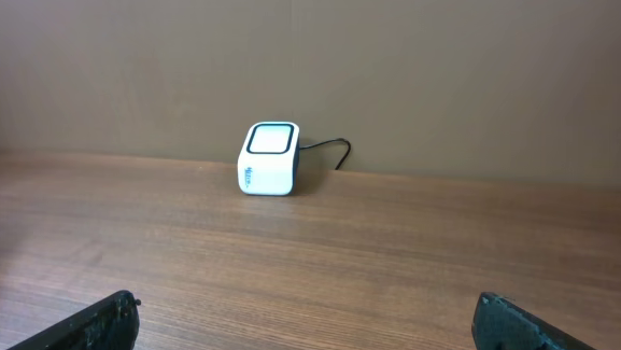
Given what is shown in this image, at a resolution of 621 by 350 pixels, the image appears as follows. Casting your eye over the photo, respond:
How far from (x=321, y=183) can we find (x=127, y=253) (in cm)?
30.8

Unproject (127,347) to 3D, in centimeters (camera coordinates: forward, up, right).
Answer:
(8.9, -4.5, -4.8)

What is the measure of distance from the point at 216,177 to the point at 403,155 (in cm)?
33.7

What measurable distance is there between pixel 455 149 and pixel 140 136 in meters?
0.631

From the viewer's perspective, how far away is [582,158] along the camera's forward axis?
55.7 cm

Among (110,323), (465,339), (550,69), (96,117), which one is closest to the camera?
(110,323)

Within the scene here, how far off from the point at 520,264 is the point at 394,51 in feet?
1.170

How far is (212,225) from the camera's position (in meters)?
0.484

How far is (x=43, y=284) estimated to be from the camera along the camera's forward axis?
1.245 feet

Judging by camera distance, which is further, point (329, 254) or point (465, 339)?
point (329, 254)

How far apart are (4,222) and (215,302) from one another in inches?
15.85

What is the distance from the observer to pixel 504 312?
3.17 inches

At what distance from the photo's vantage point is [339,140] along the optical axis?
0.642 meters

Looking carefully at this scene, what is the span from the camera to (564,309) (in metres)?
0.327

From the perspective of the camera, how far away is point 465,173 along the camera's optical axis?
612mm

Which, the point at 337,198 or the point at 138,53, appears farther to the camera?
the point at 138,53

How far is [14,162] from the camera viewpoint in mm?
751

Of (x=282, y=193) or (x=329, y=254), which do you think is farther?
(x=282, y=193)

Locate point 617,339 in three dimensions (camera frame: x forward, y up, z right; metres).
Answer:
(0.295, -0.140, 0.260)

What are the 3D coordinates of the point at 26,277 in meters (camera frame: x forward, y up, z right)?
(0.392, -0.118, -0.327)

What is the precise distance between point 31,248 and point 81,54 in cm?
43.1

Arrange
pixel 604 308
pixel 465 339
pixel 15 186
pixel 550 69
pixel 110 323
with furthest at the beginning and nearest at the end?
pixel 15 186 > pixel 550 69 > pixel 604 308 > pixel 465 339 > pixel 110 323

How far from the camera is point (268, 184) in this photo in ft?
1.811
